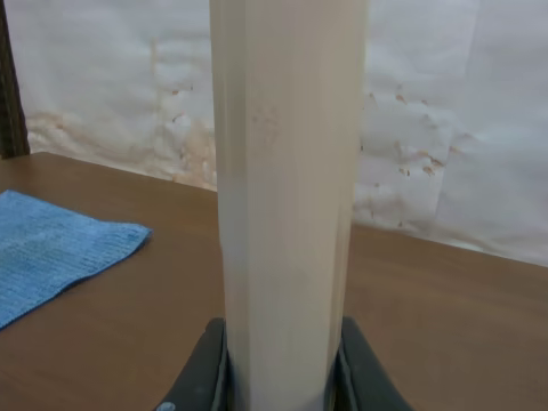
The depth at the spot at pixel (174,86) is 62 centimeters.
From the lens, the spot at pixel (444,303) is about 38 centimeters away.
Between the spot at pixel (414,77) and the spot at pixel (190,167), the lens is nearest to the spot at pixel (414,77).
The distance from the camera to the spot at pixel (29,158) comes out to 78 centimeters.
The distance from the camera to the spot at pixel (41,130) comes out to 82 centimeters.
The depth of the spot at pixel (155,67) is 63 centimeters.
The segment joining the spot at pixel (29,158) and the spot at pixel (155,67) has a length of 37 centimeters.
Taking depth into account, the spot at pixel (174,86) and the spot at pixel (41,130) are 39 centimeters apart.
